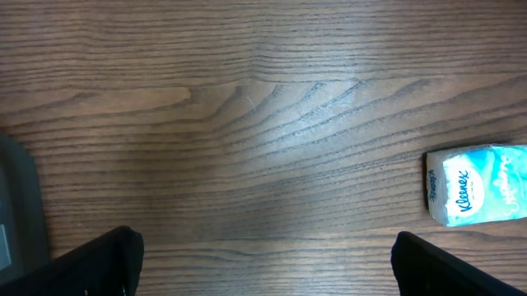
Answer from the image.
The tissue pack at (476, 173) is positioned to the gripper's right.
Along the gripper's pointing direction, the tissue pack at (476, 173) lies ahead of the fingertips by 3.5 inches.
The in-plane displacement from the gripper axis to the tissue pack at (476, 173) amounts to 5.9 inches right and 1.0 inches down.
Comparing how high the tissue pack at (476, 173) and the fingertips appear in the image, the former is higher.
